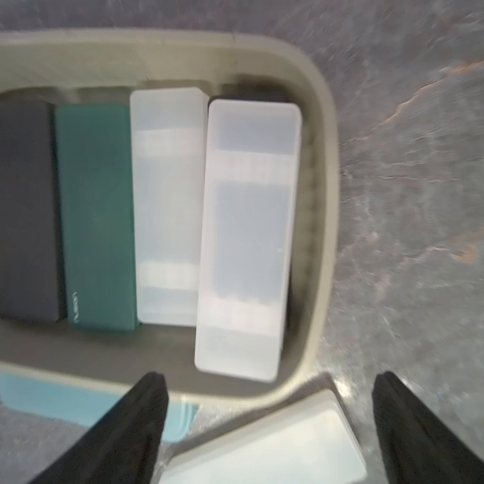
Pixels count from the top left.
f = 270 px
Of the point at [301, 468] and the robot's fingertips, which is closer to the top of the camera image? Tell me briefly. The robot's fingertips are nearer the top of the camera image than the point at [301, 468].
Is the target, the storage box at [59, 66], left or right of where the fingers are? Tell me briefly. left
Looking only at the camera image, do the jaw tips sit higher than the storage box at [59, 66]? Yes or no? No.
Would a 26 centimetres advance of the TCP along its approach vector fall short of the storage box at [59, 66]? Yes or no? No
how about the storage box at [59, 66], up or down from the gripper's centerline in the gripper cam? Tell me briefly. That's a move up.
